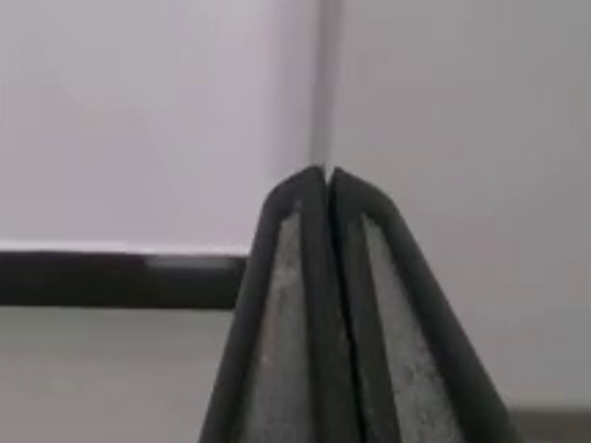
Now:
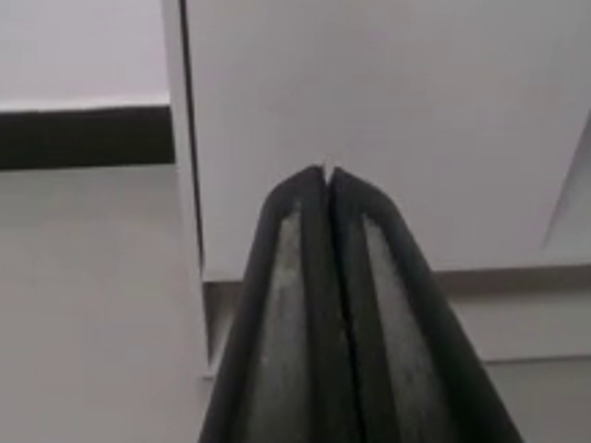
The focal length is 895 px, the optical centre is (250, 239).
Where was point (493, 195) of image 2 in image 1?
[575, 338]
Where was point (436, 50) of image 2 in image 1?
[533, 201]
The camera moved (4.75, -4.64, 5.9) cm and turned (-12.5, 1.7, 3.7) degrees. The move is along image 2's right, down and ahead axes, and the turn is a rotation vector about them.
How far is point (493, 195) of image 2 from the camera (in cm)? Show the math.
Same point in image 1: (575, 338)
Lens distortion: small
Corrected for the turn = (575, 338) rotated by (12.5, -1.7, -3.7) degrees = (545, 122)
Disparity in y = 122 - 195 = -73 px
Pixels from centre = 122 - 239 = -117 px
Depth = (focal length * move down - pixels from centre * move ahead) / disparity = (895 * (-4.64) - (-117) * 5.9) / (-73) = (-4152.8 - (-690.3)) / (-73) = -3462.5 / (-73) = 47.4 cm
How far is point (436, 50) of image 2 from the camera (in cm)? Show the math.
Same point in image 1: (533, 201)
Lens distortion: small
Corrected for the turn = (533, 201) rotated by (12.5, -1.7, -3.7) degrees = (504, -16)
Disparity in x = 504 - 436 = 68 px
Pixels from centre = 504 - 250 = 254 px
Depth = (focal length * move right - pixels from centre * move ahead) / disparity = (895 * 4.75 - 254 * 5.9) / 68 = (4251.25 - 1498.6) / 68 = 2752.65 / 68 = 40.5 cm
